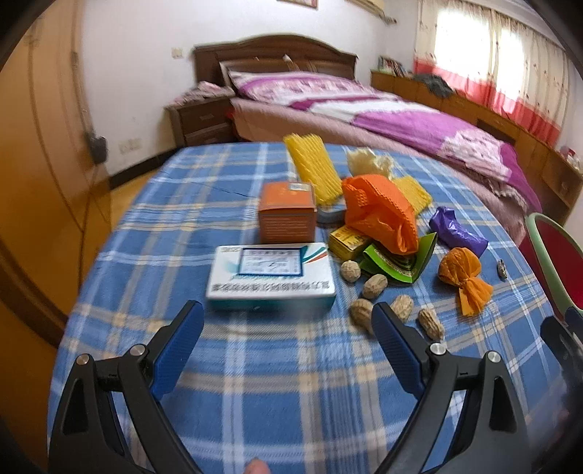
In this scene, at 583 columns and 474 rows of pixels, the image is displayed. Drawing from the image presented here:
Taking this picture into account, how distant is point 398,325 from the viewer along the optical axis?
8.5cm

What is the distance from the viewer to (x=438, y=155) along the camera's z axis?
651mm

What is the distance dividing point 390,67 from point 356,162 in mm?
3639

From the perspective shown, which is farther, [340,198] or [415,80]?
[415,80]

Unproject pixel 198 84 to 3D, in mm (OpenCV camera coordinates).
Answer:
(-744, -1295, 1406)

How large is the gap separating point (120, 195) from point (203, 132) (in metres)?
0.822

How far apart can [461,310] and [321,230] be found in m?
0.160

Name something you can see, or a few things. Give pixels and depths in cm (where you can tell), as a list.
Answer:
- red bin (554, 252)
- white medicine box (272, 274): 15.9 cm

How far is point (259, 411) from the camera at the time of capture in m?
0.106

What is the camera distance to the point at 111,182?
4.526 feet

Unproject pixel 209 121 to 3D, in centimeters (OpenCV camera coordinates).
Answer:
(-57.8, -87.5, 139.4)

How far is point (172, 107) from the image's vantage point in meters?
1.234

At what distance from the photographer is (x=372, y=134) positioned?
819 mm

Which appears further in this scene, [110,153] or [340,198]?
[110,153]

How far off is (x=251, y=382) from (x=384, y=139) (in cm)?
92.8

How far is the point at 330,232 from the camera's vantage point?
0.222 m

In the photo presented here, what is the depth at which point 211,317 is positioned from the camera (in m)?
0.152

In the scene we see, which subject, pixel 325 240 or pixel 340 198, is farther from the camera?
pixel 340 198
